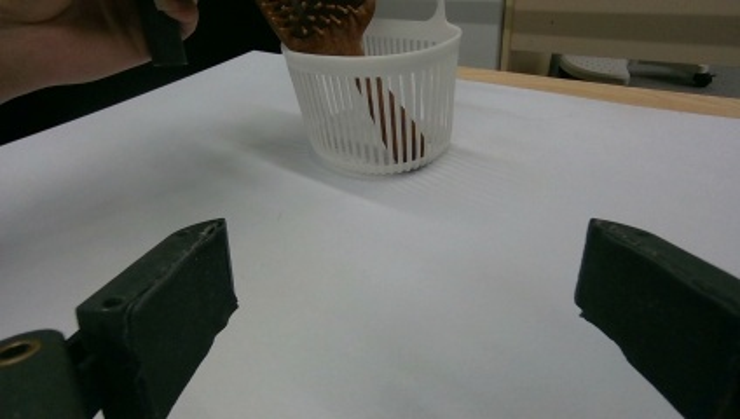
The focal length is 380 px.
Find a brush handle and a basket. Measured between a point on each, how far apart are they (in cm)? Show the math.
Brush handle: at (393, 119), depth ≈ 27.1 cm
Basket: at (384, 96), depth ≈ 25.7 cm
Gap in the image plane ≈ 1.4 cm
Depth gap = 27.1 − 25.7 = 1.4 cm
Straight-line distance = √(gap in the image plane² + depth gap²) = √(1.4² + 1.4²) = 2.0 cm
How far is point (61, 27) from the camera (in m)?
0.237
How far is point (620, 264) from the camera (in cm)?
8.1
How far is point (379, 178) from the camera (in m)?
0.302
